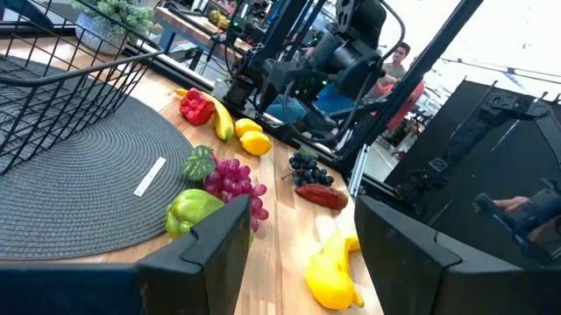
Question: I'd like to know the distance between the surface at <480, 55> and the surface at <504, 24>.
Answer: 37 centimetres

Question: What distance is the surface at <15, 193> from the camera at?
Answer: 25 centimetres

Question: what depth is the surface at <480, 55> at
Answer: 344 centimetres

